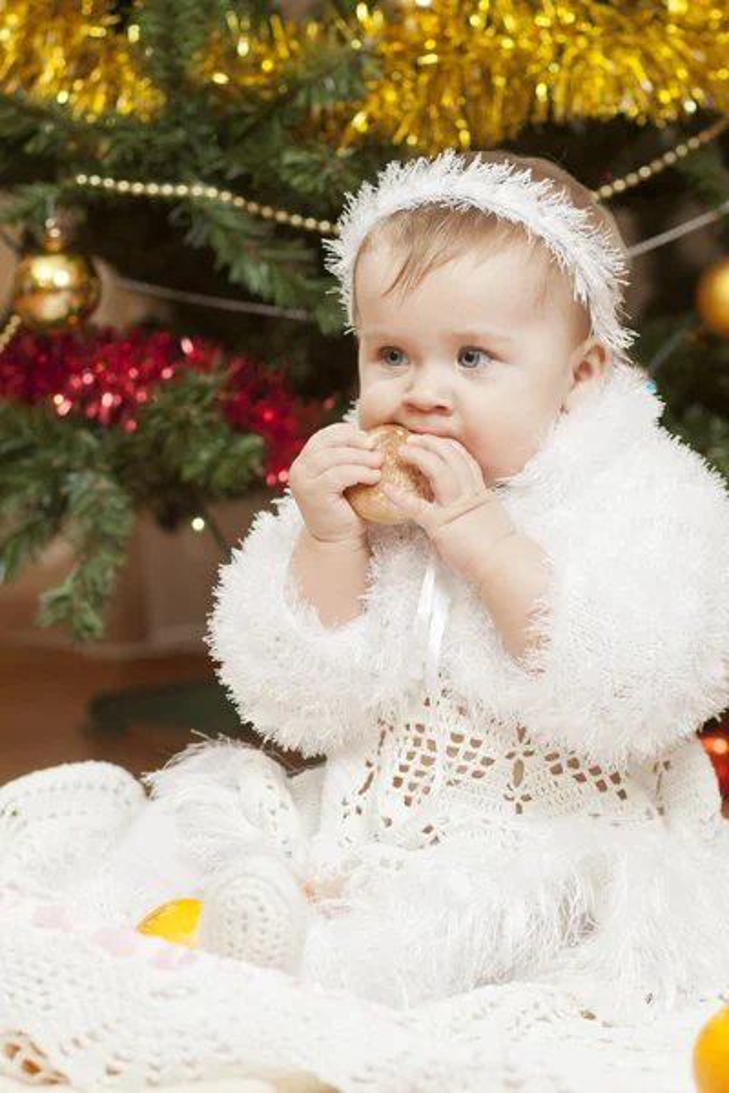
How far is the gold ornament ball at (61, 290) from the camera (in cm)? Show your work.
Edge pixels: (12, 292), (101, 292)
Physical size ~ 5.4 cm
Apparent size = 101 - 12 = 89 px
Focal length ~ 2380 px
Distance from the camera = focal length * physical size / apparent size = 2380 * 5.4 / 89 = 144.4 cm
